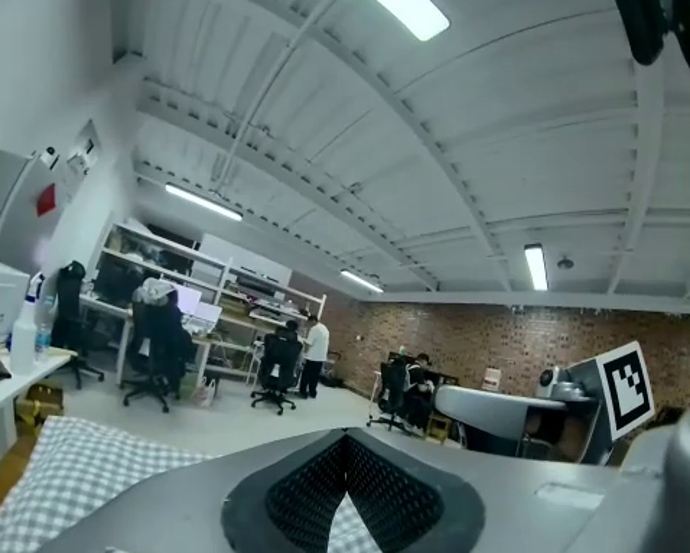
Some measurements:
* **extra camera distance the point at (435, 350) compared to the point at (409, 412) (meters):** 0.91
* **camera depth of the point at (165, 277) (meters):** 2.79
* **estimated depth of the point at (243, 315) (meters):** 3.36
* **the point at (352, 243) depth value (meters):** 3.96
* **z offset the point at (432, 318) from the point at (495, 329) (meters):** 1.00
